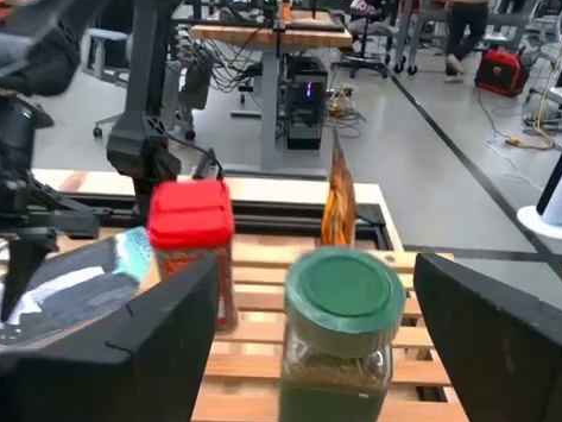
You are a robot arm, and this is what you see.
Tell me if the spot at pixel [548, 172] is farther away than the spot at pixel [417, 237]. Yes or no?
Yes
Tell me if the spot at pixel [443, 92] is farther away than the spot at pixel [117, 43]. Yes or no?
Yes
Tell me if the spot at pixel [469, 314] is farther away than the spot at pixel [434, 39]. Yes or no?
No
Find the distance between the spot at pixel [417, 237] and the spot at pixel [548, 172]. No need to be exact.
1.3 m
